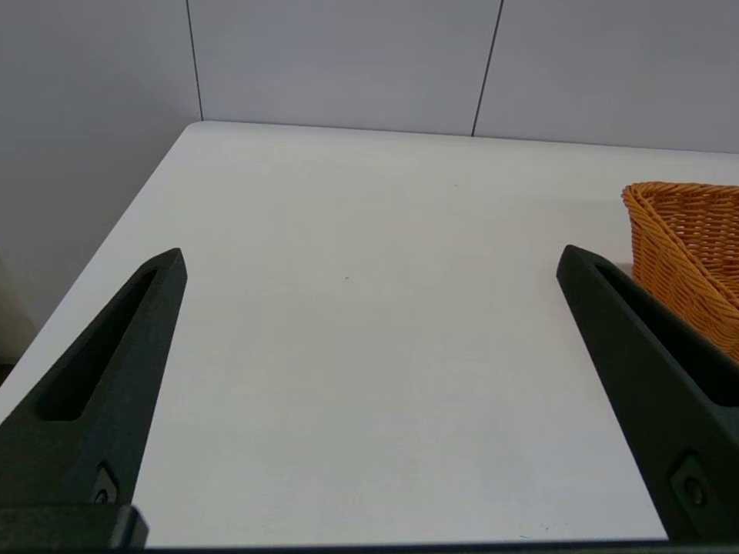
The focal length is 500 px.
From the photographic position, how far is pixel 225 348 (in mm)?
375

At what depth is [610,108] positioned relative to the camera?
28.18 inches

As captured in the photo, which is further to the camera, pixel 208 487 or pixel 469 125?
pixel 469 125

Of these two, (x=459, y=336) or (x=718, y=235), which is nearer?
(x=459, y=336)

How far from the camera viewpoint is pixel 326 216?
53.0cm

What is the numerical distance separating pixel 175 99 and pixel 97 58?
0.108m

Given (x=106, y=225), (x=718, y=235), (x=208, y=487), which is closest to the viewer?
(x=208, y=487)

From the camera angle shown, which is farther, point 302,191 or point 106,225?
point 106,225

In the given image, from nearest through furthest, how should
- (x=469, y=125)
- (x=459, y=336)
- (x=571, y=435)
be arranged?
(x=571, y=435) → (x=459, y=336) → (x=469, y=125)

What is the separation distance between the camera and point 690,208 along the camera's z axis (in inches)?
18.48

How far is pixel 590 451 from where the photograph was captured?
0.341 m

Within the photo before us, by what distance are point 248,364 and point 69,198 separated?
60.8 cm

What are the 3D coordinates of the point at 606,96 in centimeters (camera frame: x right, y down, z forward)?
(32.6, -24.9, 70.4)

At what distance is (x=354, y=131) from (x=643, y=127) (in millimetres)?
418

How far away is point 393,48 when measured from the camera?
0.648 metres

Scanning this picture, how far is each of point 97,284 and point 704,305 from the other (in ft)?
1.533

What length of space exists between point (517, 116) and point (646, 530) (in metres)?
0.564

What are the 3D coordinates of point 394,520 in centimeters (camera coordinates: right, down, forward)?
(1.4, 14.3, 28.8)

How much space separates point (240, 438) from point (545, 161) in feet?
1.832

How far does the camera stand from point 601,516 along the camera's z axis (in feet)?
1.002

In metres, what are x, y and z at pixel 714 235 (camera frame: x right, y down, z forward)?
(0.323, -0.039, 0.481)

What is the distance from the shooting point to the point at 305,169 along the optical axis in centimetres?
60.5

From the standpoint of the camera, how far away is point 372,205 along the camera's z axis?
0.556 meters
